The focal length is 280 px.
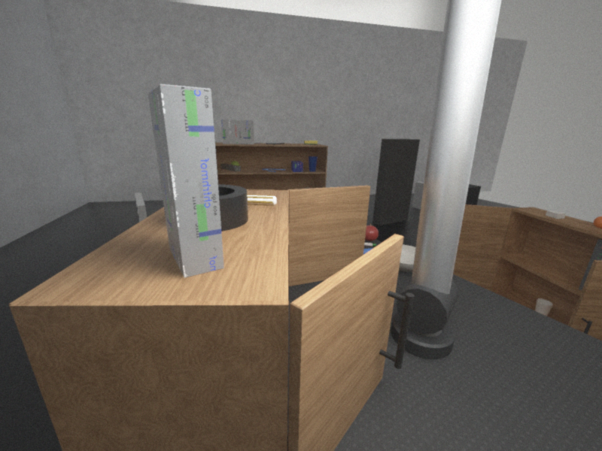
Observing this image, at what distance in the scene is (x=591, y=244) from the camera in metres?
1.470

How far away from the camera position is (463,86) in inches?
16.44

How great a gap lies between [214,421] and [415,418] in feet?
1.035

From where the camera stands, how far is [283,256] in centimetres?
33.4

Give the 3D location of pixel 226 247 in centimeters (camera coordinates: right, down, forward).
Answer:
(-9.3, 2.8, 35.5)

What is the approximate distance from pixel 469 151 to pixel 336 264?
0.462 m

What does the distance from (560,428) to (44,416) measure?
156.7 cm

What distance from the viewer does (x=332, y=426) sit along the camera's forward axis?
35.7 centimetres

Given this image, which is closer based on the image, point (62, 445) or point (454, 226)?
point (62, 445)

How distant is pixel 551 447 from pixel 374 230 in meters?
0.753

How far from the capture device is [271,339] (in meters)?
0.254

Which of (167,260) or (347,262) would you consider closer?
(167,260)

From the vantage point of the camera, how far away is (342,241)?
79.5cm

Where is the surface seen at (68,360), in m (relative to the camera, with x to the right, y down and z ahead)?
(-0.208, 0.121, 0.252)

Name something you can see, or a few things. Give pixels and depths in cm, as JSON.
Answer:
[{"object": "box", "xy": [188, 175], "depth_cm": 25.6}]

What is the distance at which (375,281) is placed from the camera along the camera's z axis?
1.178 ft

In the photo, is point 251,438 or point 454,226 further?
point 454,226

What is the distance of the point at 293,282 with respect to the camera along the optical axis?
0.778 meters
